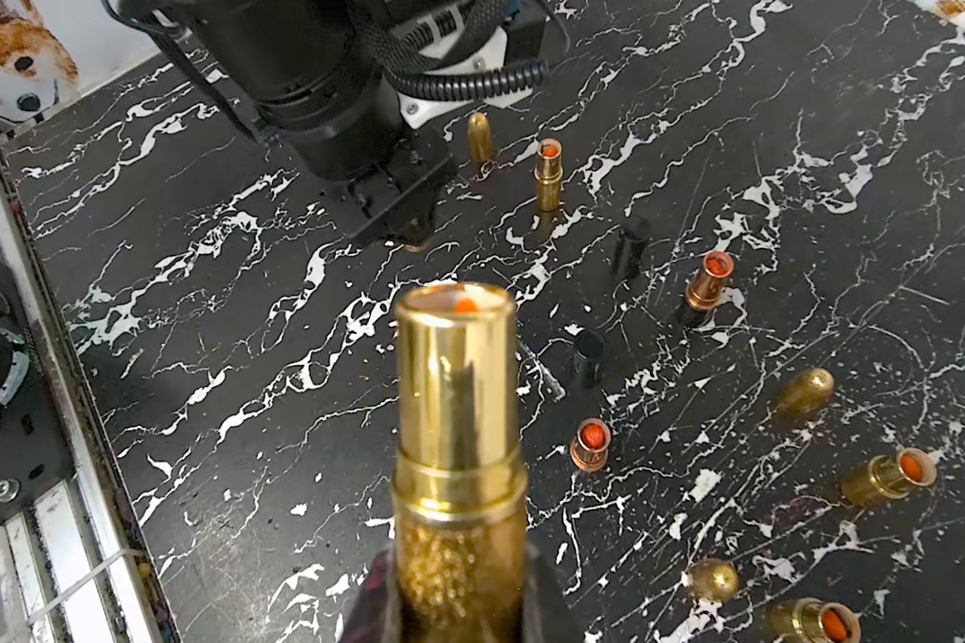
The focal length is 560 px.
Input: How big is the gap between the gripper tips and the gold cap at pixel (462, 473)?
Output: Estimated at 3.7 centimetres.
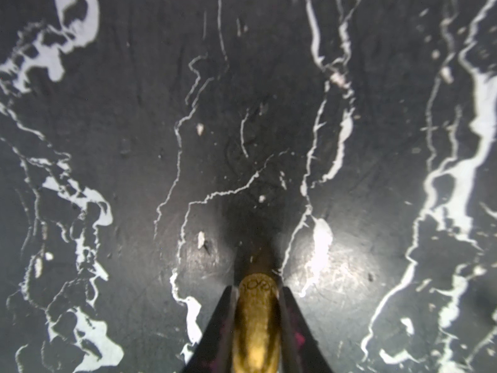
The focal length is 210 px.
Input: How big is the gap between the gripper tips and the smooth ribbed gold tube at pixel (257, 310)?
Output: Estimated at 1.5 centimetres.
